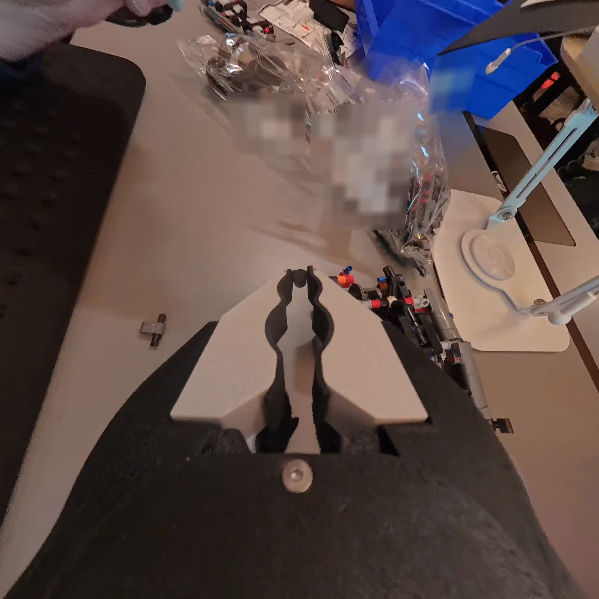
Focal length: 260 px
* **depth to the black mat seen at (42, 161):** 20.0 centimeters
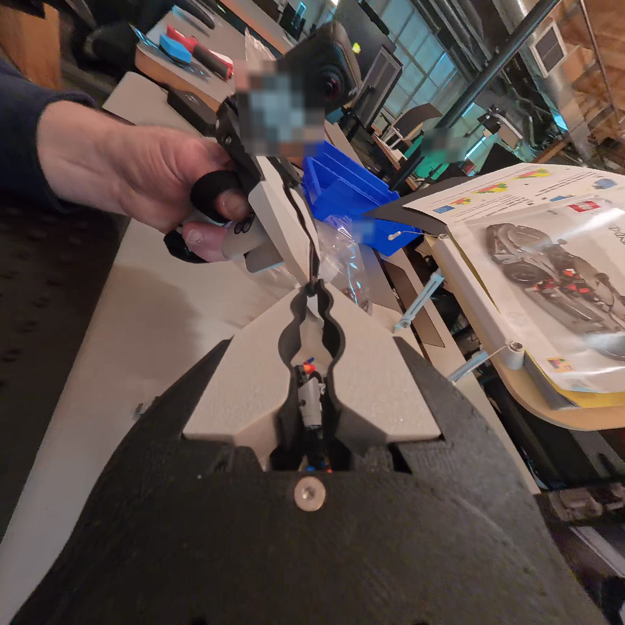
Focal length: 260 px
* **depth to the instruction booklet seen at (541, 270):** 31.2 centimeters
